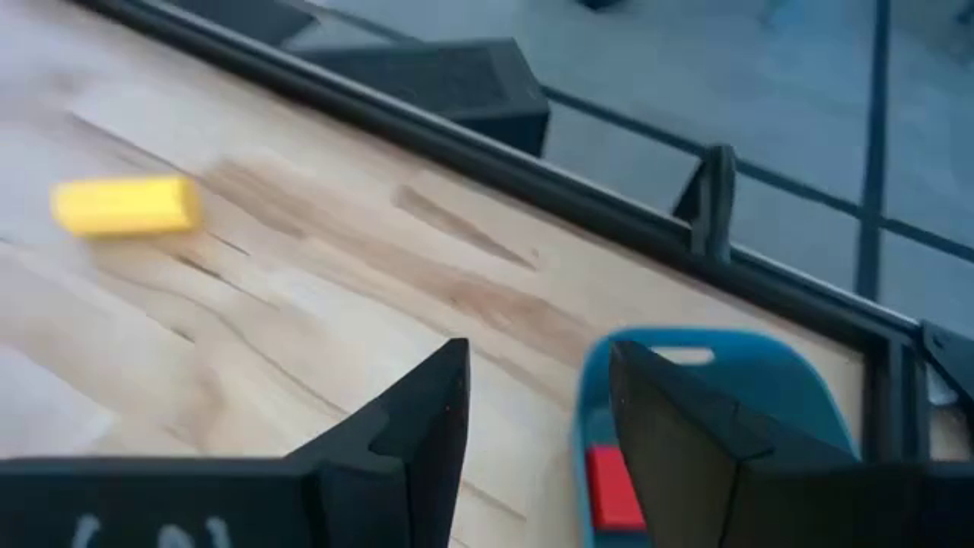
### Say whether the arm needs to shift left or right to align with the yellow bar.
The yellow bar? left.

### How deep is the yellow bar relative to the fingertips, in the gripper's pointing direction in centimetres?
17 cm.

